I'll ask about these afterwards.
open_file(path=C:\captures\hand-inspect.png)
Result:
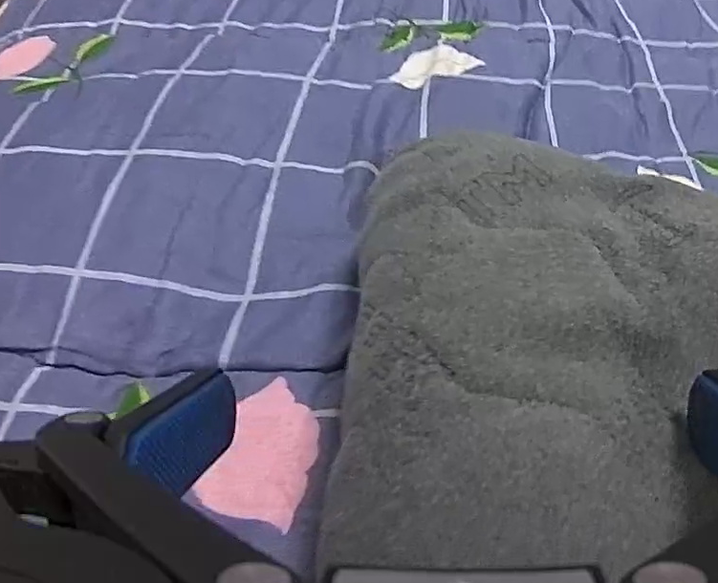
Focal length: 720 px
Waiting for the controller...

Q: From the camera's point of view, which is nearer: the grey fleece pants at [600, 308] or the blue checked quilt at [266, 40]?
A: the grey fleece pants
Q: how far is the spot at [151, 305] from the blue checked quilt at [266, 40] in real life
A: approximately 19.2 centimeters
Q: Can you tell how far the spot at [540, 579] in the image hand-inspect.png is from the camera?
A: approximately 6.3 centimeters
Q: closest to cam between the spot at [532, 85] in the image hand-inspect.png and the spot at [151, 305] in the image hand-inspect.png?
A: the spot at [151, 305] in the image hand-inspect.png
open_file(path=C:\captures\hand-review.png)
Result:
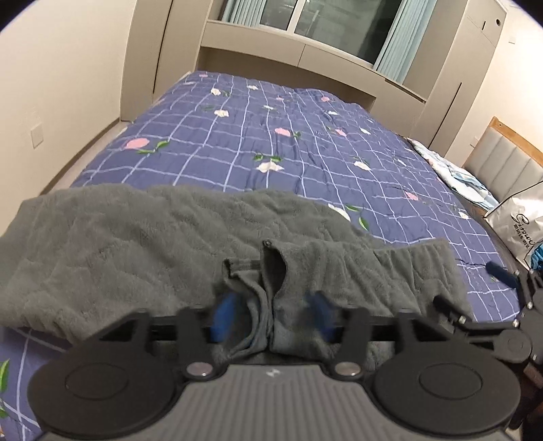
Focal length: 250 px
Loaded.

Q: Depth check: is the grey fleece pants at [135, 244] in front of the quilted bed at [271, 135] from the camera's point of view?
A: yes
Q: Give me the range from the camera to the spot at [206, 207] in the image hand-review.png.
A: approximately 24.5 centimeters
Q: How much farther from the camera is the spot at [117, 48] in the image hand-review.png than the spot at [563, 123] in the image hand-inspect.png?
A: 73.3 centimeters
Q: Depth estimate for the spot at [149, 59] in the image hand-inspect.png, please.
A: approximately 36.7 centimeters
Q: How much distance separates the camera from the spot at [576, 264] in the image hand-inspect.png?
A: approximately 16.5 centimeters
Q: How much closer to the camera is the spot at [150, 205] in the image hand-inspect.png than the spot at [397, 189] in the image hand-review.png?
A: 25.7 centimeters
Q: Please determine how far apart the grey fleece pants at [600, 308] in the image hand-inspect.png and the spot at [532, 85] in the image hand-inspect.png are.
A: approximately 23.6 centimeters
